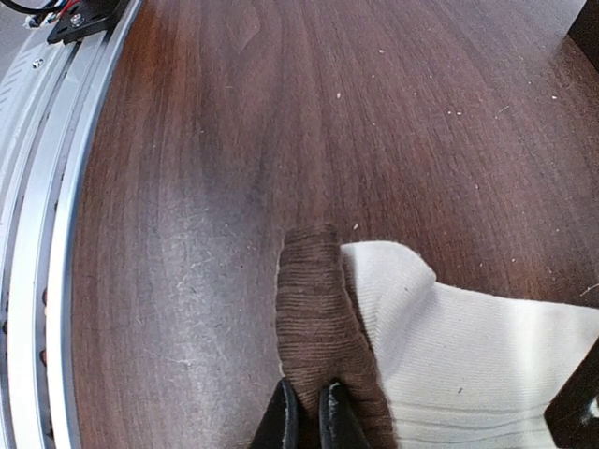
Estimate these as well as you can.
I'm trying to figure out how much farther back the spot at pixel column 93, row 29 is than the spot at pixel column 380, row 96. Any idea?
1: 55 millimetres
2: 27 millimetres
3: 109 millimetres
2

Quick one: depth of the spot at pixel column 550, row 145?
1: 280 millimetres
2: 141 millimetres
2

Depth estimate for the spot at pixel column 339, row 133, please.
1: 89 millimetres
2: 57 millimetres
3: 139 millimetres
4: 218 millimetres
3

